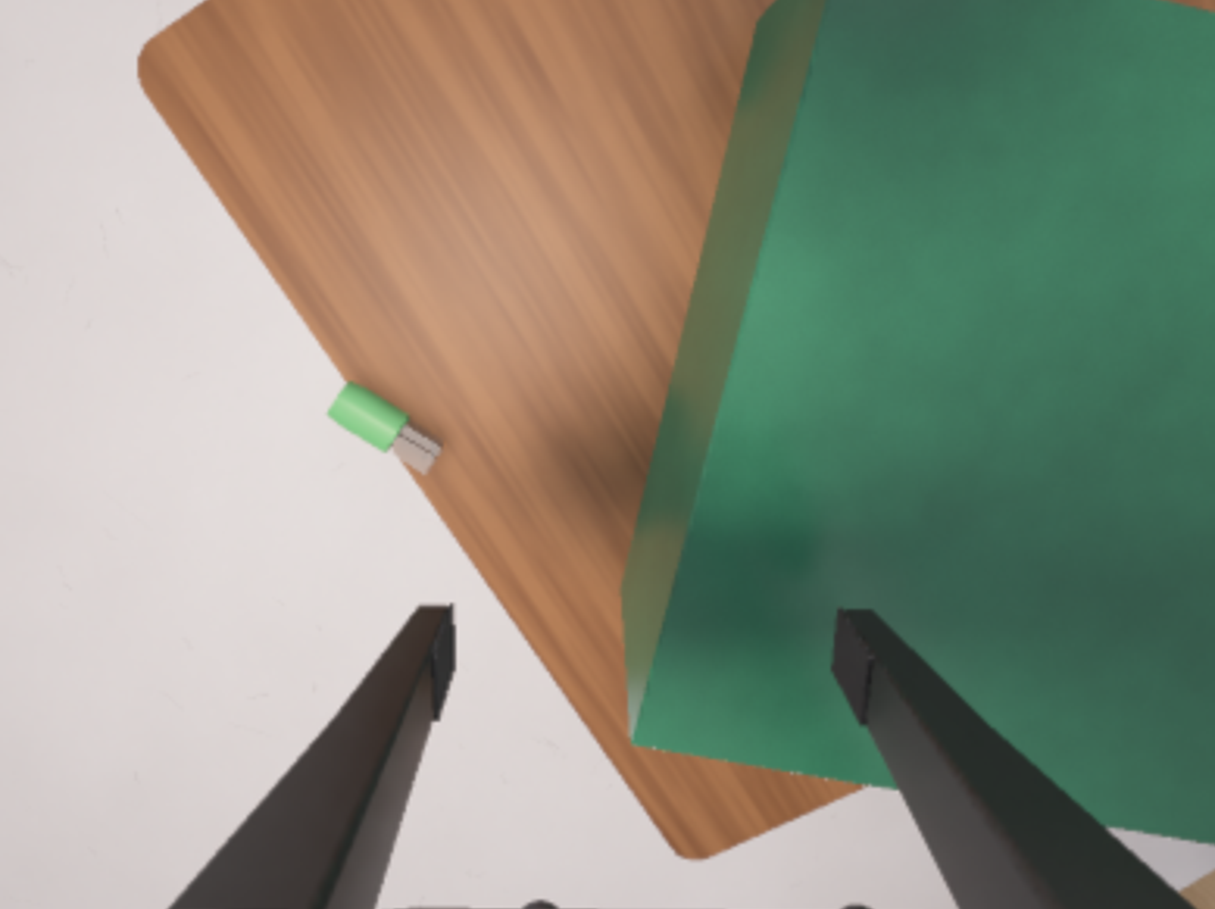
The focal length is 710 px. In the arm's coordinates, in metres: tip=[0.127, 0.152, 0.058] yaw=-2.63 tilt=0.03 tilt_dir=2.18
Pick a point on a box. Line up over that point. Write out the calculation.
Box: pixel (1085, 376)
Spot straight below the gripper: (625, 470)
Gap right in the image ~ 0.100 m
Gap up in the image ~ 0.055 m
Image right, in the arm's axes = (cos(yaw), sin(yaw)) = (cos(-2.63), sin(-2.63)) = (-0.872, -0.490)
Image up, in the arm's axes = (-sin(yaw), cos(yaw)) = (0.490, -0.872)
Move = gap right * image right + gap up * image up = 0.100 * (-0.872, -0.490) + 0.055 * (0.490, -0.872) = (-0.060, -0.097) m
New position = tip + move = (0.127, 0.152) + (-0.060, -0.097) = (0.067, 0.055) m
Length of the move = sqrt((-0.060)**2 + (-0.097)**2) = 0.114 m
Lined up already (within 0.02 m)? 0.114 >= 0.02, so no
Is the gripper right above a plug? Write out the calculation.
Plug: pixel (385, 426)
Spot straight below the gripper: (625, 470)
Gap right in the image ~ -0.081 m
Gap up in the image ~ 0.019 m
Image right, in the arm's axes = (cos(yaw), sin(yaw)) = (cos(-2.63), sin(-2.63)) = (-0.872, -0.490)
Image up, in the arm's axes = (-sin(yaw), cos(yaw)) = (0.490, -0.872)
Move = gap right * image right + gap up * image up = -0.081 * (-0.872, -0.490) + 0.019 * (0.490, -0.872) = (0.080, 0.023) m
New position = tip + move = (0.127, 0.152) + (0.080, 0.023) = (0.207, 0.175) m
Length of the move = sqrt(0.080**2 + 0.023**2) = 0.083 m
Lined up (within 0.02 m)? 0.083 >= 0.02, so no
